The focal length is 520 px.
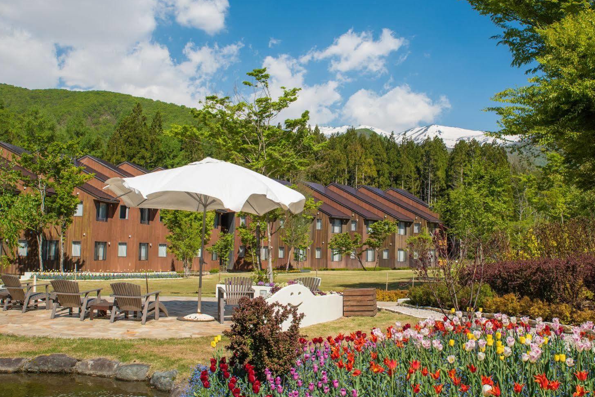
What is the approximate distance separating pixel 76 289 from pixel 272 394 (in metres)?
8.41

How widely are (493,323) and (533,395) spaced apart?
5.59 feet

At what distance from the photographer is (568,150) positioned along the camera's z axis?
1709cm

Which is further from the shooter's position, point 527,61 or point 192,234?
point 192,234

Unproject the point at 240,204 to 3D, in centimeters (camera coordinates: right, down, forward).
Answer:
(-99, 11, 910)

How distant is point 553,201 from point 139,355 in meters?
29.2

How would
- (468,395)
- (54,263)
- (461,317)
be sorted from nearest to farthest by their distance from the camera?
(468,395) < (461,317) < (54,263)

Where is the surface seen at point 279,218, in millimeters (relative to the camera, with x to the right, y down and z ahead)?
(-968, 1147, 29158)

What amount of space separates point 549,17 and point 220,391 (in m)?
19.0

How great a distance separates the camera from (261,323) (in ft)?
15.0

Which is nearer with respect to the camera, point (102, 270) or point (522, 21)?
point (522, 21)

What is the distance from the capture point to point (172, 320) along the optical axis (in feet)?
36.0

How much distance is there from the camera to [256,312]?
4.59m

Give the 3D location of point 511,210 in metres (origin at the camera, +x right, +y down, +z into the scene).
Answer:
(11.84, 0.66, 27.84)

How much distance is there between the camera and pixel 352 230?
157 feet

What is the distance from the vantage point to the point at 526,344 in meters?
4.55

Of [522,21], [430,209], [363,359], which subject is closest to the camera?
[363,359]

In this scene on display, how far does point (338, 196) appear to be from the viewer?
1962 inches

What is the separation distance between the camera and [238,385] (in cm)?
436

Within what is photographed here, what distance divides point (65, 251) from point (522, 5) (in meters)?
28.4

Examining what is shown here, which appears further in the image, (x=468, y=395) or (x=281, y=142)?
(x=281, y=142)

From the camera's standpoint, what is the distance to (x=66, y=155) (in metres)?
31.2

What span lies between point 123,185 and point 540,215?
40.5m
